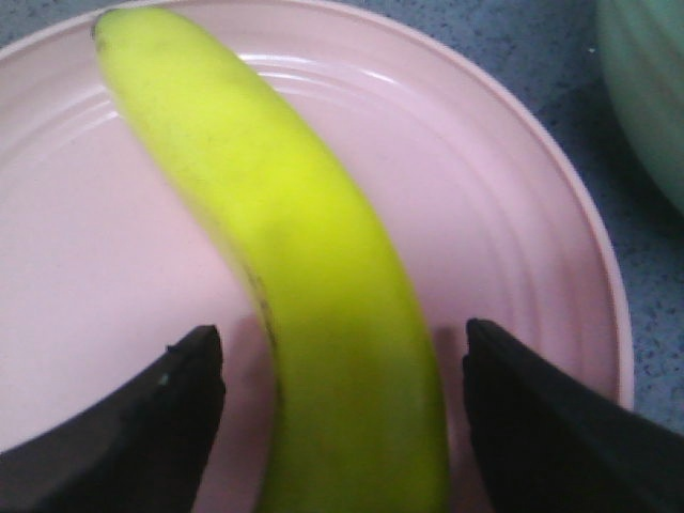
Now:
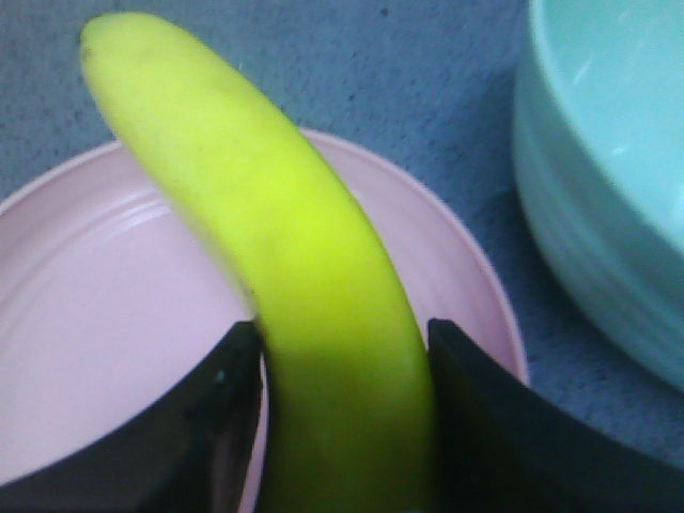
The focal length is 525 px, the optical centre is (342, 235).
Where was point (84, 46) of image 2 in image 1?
moved
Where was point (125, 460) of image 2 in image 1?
on the gripper
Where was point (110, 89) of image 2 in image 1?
moved
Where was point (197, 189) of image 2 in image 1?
moved
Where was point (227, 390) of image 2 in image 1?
on the gripper
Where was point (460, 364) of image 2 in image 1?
on the gripper
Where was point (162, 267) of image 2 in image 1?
hidden
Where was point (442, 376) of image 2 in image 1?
on the gripper
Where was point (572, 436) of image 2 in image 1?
on the gripper
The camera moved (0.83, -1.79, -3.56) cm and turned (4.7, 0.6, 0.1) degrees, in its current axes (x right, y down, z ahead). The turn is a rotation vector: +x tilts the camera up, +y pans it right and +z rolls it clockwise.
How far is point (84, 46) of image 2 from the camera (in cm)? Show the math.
Same point in image 1: it moved, so can't triangulate
Depth by eye: about 13.2 cm
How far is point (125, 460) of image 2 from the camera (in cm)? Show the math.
Same point in image 1: it moves with the camera, so can't triangulate
Depth by eye: about 6.2 cm
